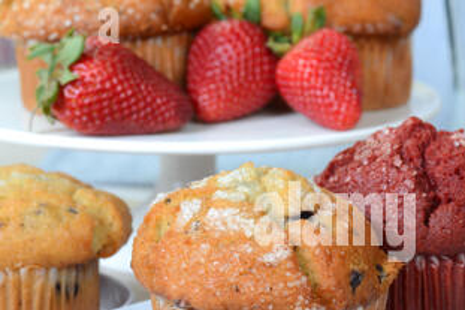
Question: How do the strawberry located at (106, 89) and the red velvet muffin located at (441, 229) compare, which is closer to the camera?
Answer: red velvet muffin

Question: What would the green strawberry leaf located at (56, 68) measure tip to tip in centimetres? No need to be exact. Digits only.
Answer: 3

Question: Tell me how long the strawberry located at (106, 89) is, end to end. Report lengths in centimetres. No need to be exact. Digits only.
Answer: 6

Question: Of the green strawberry leaf located at (56, 68) and the chocolate chip muffin located at (263, 289), which is a longer way from the camera?
Answer: green strawberry leaf

